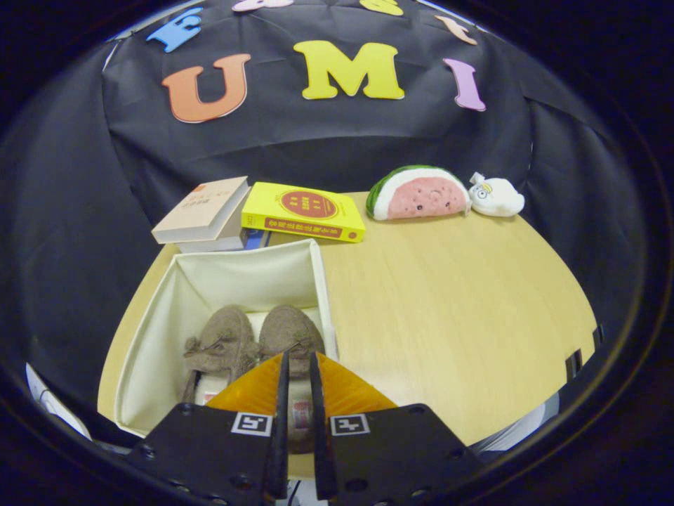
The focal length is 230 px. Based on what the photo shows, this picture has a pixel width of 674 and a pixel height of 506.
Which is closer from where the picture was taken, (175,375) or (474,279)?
(175,375)

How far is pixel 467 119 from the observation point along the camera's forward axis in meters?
0.64

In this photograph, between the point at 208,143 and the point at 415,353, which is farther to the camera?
the point at 208,143

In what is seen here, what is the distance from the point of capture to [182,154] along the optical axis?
1.993 feet

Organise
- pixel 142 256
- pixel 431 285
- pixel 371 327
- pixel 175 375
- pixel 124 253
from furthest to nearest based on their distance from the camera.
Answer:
pixel 142 256
pixel 124 253
pixel 431 285
pixel 371 327
pixel 175 375

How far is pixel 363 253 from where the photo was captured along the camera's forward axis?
18.93 inches

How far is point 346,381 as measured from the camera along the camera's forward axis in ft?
0.33

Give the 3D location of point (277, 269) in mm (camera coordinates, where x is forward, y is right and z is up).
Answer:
(271, -73, -23)

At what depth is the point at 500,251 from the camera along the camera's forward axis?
1.548 feet

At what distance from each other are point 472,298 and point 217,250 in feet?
1.75

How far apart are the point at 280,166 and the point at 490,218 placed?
0.74m

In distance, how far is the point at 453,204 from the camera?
548 mm

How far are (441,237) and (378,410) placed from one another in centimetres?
52.4

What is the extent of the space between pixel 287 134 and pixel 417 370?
0.80 meters

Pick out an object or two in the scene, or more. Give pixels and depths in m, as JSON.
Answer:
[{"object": "watermelon plush", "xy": [419, 194], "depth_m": 0.520}, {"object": "light wooden counter", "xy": [451, 294], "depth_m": 0.382}, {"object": "open white storage box", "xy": [156, 337], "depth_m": 0.184}, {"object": "small white plush", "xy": [496, 197], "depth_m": 0.540}, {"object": "yellow book", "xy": [303, 211], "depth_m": 0.479}]

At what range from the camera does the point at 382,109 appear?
24.42 inches

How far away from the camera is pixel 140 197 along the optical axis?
64.9 cm

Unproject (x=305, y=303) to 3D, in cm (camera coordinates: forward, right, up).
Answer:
(33.2, -4.7, -8.8)
